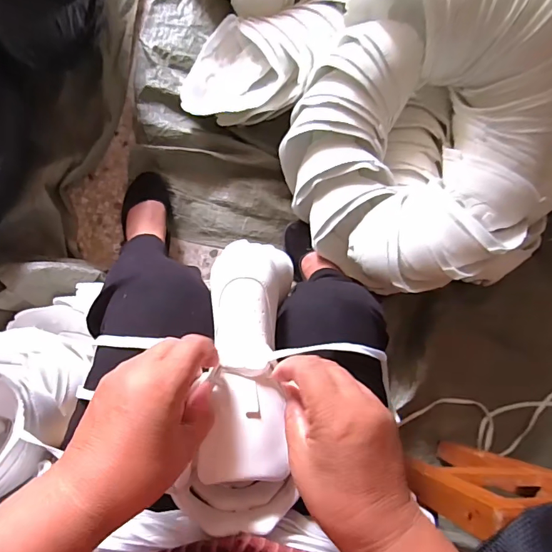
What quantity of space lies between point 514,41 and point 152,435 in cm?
76.7

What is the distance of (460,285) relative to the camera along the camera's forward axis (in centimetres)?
93.8

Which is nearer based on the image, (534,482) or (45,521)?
(45,521)

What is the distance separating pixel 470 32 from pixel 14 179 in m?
0.78

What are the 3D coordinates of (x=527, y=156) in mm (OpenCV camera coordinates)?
(395, -183, 754)

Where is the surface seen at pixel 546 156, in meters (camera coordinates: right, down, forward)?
(0.451, -0.193, 0.803)

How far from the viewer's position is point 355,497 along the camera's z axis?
25.5 centimetres

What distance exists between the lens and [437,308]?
87.1 centimetres

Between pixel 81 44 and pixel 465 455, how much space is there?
1.00 metres

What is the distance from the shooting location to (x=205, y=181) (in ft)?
2.91

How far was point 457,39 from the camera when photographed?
0.73 meters

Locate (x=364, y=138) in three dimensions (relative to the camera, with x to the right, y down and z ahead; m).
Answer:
(0.149, -0.233, 0.800)

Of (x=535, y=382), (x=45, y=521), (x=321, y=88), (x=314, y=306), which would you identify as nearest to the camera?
(x=45, y=521)

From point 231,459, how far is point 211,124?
74.5 cm

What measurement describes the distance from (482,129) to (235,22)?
0.50 metres

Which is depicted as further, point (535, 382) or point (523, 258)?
point (535, 382)

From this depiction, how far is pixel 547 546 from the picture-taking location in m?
0.40

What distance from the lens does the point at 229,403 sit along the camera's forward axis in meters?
0.32

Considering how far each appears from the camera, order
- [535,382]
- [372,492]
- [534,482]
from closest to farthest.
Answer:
[372,492], [534,482], [535,382]

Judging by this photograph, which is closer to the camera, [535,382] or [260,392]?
[260,392]

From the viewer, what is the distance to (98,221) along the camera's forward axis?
0.83 meters

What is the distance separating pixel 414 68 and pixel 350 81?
0.364ft

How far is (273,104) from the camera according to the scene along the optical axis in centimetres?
85.5
